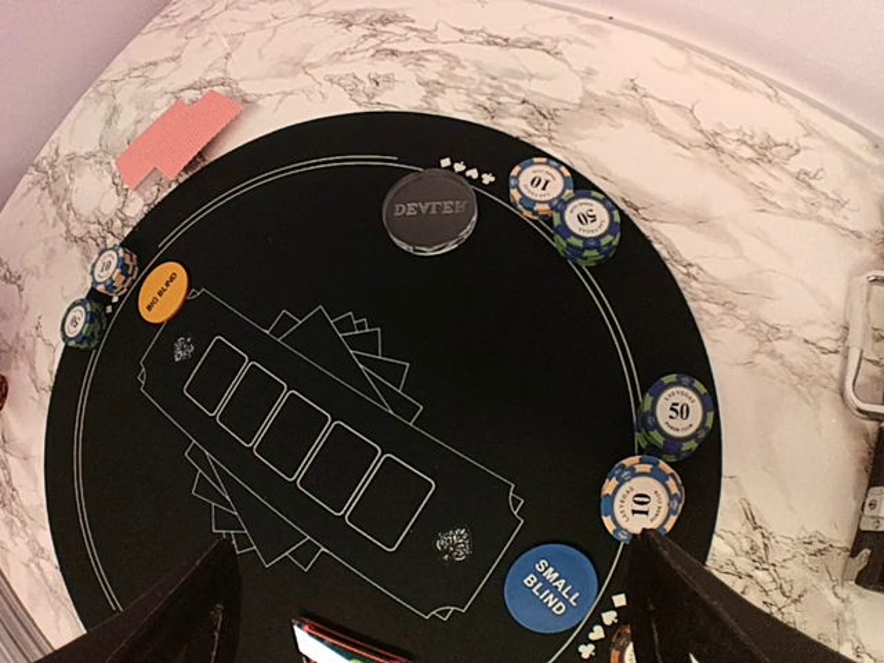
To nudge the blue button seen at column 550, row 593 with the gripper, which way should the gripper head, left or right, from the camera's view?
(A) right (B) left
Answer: A
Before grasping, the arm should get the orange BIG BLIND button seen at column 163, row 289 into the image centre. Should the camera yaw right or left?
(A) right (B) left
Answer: B
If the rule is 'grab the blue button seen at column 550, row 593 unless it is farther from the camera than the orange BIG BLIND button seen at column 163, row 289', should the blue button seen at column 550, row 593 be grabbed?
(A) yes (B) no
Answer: A
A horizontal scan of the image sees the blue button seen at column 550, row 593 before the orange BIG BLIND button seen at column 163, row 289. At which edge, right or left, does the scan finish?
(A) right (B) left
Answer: B
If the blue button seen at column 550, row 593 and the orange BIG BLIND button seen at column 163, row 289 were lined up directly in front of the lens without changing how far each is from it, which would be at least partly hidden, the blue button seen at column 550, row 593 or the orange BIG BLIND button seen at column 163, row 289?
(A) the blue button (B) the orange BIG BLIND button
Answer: B
